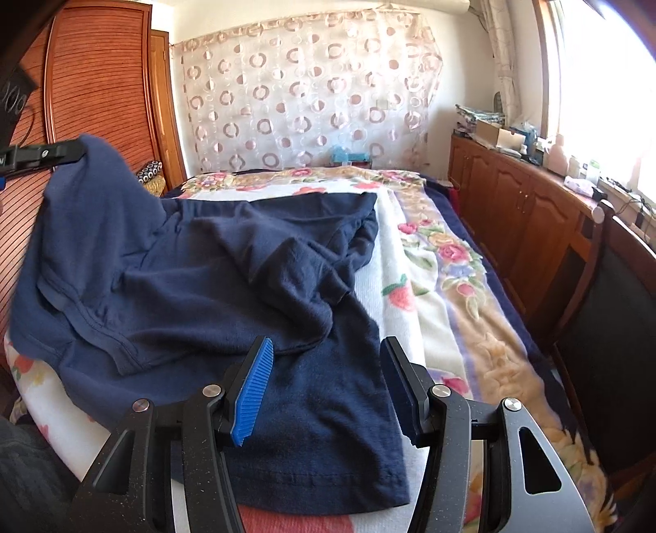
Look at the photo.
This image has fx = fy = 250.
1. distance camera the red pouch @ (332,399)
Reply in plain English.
I don't see any red pouch in this image.
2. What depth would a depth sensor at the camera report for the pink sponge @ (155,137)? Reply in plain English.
I can't answer that: there isn't a pink sponge in the photo.
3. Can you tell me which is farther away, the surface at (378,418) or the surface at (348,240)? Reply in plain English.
The surface at (348,240), I'd say.
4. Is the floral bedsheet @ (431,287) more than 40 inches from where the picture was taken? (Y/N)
N
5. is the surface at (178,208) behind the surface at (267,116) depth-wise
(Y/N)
N
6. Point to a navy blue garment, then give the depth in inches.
(246,267), 7.7 inches
